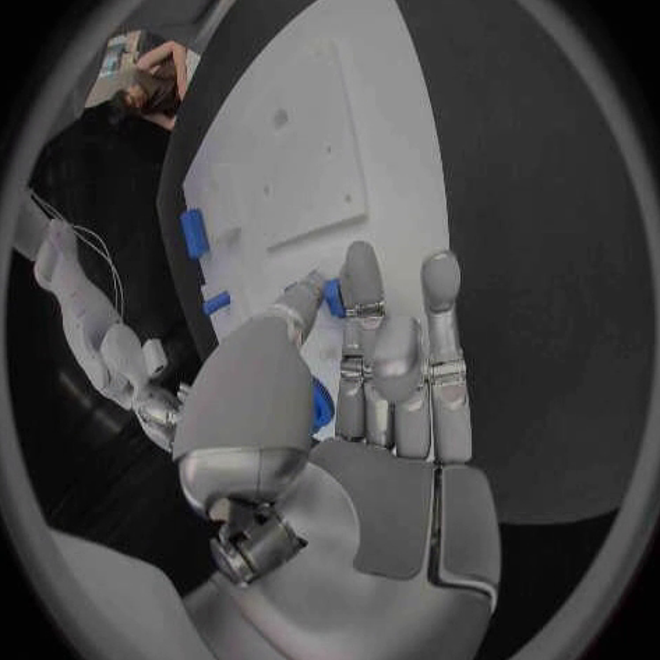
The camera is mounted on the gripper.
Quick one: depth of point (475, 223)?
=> 87 millimetres.
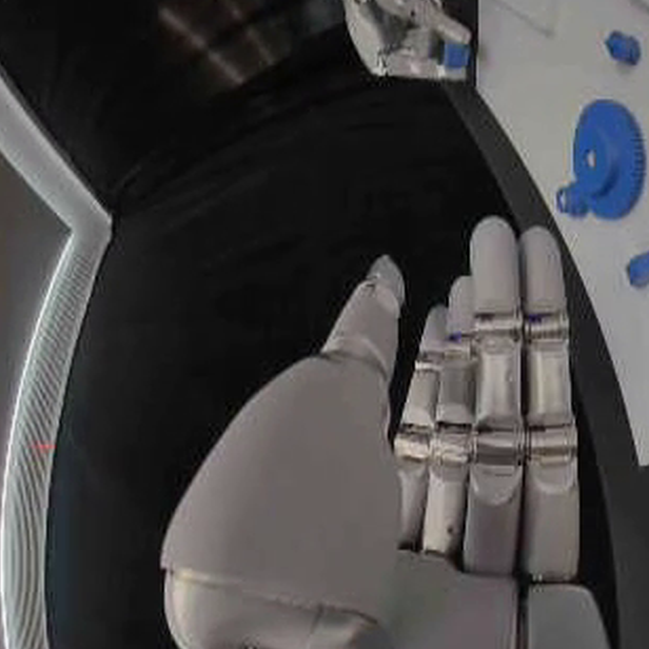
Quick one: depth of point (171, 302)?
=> 974 millimetres.
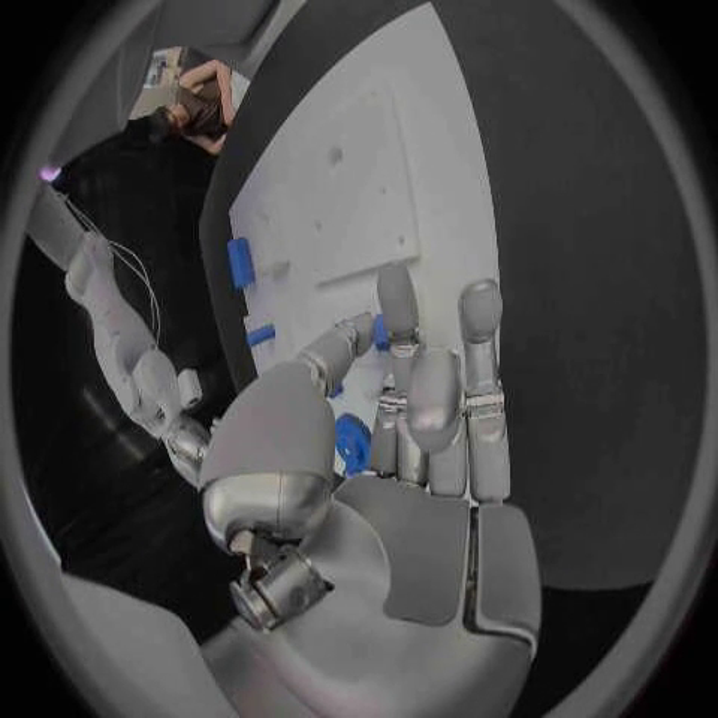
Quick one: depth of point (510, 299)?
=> 106 millimetres.
